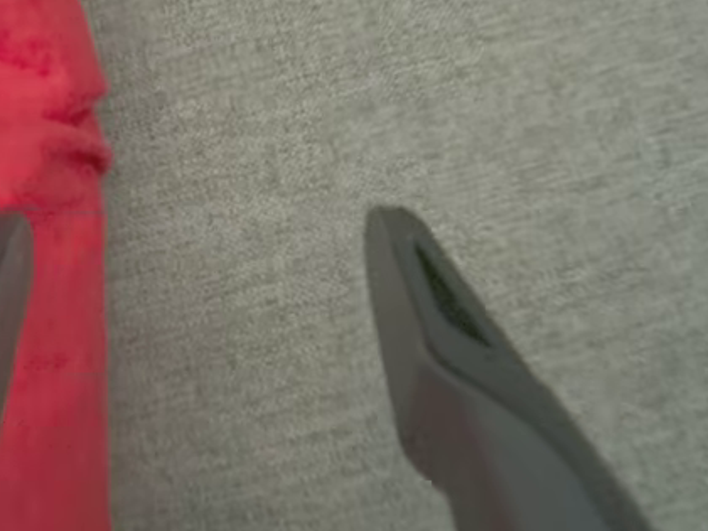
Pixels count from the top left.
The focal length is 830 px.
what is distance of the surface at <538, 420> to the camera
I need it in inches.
Looks like 3.2 inches.
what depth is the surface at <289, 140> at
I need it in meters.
0.142 meters or so.
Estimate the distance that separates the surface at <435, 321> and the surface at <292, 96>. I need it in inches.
roughly 2.6 inches
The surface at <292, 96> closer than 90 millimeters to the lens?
nope
